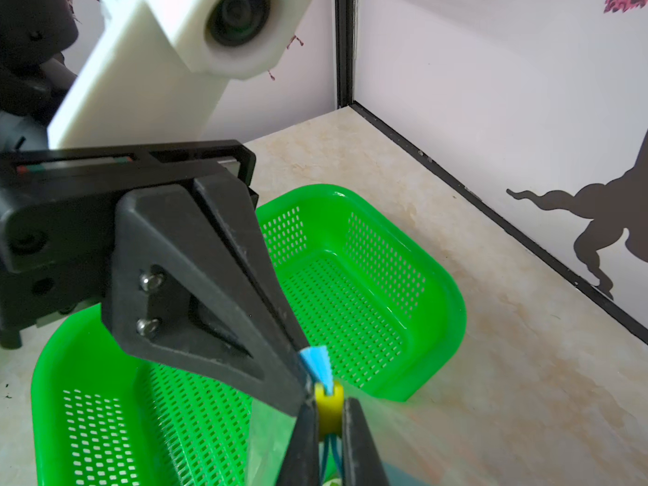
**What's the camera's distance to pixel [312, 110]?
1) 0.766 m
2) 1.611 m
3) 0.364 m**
1) 0.766 m

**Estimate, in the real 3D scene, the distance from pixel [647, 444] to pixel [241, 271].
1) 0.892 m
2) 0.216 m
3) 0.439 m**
3) 0.439 m

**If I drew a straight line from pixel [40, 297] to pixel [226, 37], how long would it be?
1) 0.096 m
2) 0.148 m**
1) 0.096 m

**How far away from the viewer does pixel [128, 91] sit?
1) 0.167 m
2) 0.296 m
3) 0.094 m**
3) 0.094 m

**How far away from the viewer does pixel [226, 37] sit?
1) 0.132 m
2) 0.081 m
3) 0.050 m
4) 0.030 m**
2) 0.081 m

